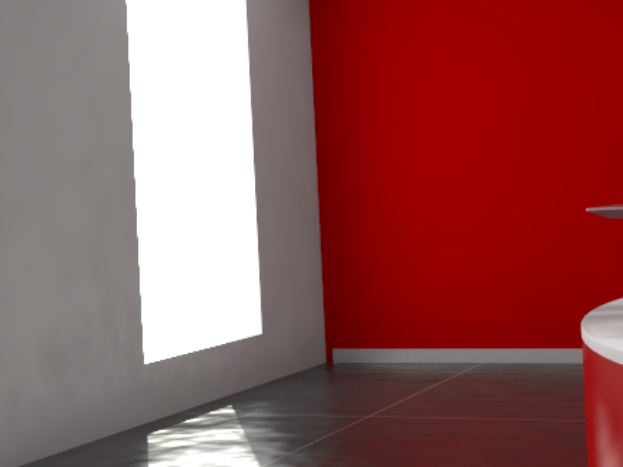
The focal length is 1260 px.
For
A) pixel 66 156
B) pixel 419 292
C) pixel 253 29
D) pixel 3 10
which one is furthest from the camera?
pixel 419 292

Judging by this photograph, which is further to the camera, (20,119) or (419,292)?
(419,292)

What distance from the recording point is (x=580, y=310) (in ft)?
25.5

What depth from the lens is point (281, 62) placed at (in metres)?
8.09

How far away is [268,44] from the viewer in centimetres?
793

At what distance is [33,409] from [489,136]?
3552 millimetres

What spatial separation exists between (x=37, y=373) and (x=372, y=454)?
156 cm

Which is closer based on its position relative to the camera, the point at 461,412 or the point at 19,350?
the point at 19,350

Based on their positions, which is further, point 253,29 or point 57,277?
point 253,29

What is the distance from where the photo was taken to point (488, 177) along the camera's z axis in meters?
8.01

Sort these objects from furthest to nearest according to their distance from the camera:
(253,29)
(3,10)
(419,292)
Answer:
(419,292) → (253,29) → (3,10)

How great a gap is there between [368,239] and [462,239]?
655 millimetres

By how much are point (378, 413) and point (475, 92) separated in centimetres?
251

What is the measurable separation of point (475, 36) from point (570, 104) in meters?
0.77

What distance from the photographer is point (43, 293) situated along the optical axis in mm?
5823

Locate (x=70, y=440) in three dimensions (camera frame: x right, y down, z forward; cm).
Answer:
(-111, 96, 598)

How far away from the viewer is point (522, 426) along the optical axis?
5.84 metres

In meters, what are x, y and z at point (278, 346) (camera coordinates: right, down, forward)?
(-0.20, 0.70, 7.92)

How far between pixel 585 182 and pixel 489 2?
1299 millimetres

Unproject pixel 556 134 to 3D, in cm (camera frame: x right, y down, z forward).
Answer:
(153, -61, 780)

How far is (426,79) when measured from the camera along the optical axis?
815 cm

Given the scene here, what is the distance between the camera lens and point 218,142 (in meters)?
7.80

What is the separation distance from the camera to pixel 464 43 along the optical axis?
26.3ft
